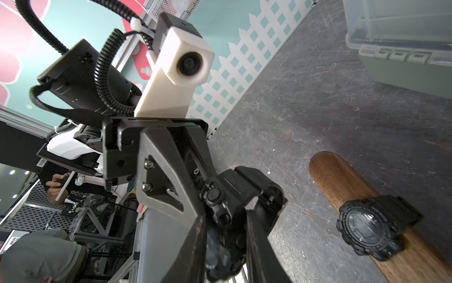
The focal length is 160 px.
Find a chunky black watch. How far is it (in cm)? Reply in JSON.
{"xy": [374, 220], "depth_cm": 16.9}
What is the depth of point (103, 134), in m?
0.131
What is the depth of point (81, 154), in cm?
35.8
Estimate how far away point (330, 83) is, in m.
0.396
